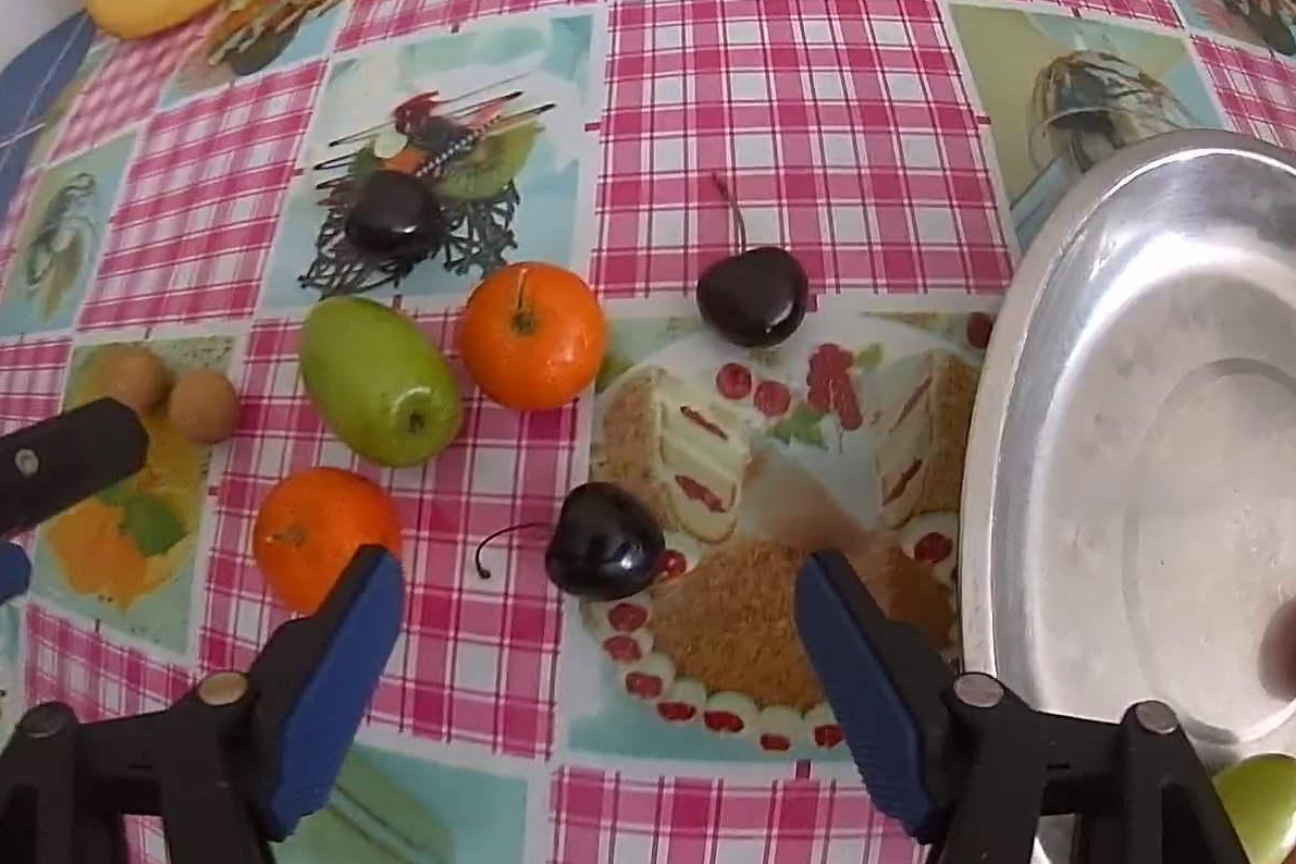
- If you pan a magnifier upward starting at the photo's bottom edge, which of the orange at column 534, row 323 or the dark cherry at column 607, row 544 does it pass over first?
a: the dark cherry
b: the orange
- a
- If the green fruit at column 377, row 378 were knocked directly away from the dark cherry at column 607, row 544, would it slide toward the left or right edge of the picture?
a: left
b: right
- a
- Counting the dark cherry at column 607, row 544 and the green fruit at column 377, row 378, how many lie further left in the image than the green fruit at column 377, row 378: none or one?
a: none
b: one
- a
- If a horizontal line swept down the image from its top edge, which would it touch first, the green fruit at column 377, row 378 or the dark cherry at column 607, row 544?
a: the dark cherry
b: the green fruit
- b
